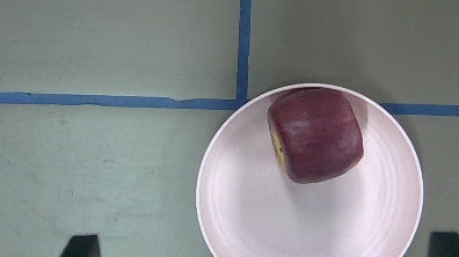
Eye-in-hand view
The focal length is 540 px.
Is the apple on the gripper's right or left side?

Right

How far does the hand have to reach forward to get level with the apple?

26.1 centimeters

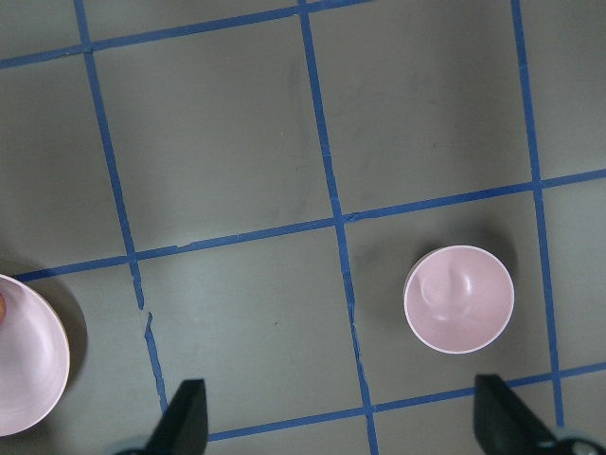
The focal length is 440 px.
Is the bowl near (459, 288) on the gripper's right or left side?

Right

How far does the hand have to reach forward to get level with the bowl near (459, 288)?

36.3 centimeters

